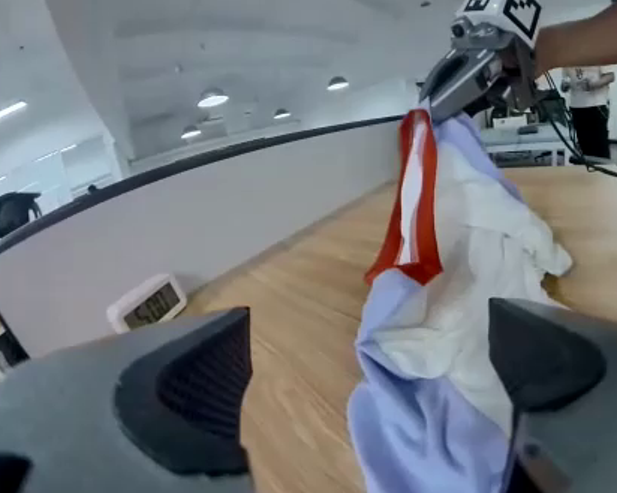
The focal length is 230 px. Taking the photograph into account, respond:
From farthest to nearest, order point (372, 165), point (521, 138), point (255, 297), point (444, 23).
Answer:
1. point (444, 23)
2. point (521, 138)
3. point (372, 165)
4. point (255, 297)

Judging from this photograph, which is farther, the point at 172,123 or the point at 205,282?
the point at 172,123

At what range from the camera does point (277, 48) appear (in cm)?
388.5

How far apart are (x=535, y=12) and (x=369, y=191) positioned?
699mm

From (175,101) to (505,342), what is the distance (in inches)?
256.71

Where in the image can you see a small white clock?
(153,301)

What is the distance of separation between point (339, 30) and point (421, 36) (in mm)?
1926

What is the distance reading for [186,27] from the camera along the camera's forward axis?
2.58 meters

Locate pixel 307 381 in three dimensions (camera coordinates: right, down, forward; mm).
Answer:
(-6, 139, 229)

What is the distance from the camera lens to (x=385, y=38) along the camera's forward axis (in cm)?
371.1

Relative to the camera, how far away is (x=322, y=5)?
106.69 inches

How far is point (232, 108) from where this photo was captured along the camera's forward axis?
577.1 centimetres

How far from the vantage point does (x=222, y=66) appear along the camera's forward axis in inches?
157.46

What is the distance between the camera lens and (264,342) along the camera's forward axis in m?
0.30

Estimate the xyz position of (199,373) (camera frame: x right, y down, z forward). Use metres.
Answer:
(-0.032, 0.036, 0.063)

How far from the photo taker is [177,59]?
3269 mm

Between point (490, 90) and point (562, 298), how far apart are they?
0.26 meters
